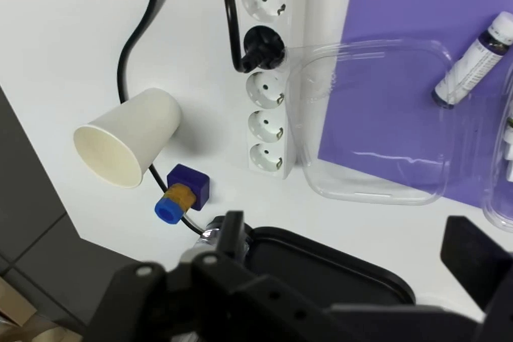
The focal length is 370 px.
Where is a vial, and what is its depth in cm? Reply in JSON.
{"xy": [486, 52], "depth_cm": 27.9}
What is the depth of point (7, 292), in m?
1.192
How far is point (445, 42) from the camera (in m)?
0.307
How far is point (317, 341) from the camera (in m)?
0.074
